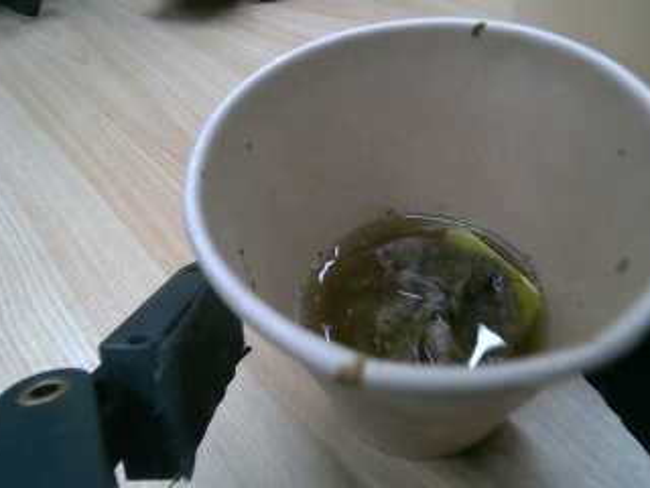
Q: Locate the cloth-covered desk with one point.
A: no cloth-covered desk visible
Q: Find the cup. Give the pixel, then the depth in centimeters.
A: (441, 255), 9.7 centimetres
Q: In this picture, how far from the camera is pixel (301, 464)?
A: 11.5 centimetres
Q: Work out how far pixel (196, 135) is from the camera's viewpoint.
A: 21.3 centimetres
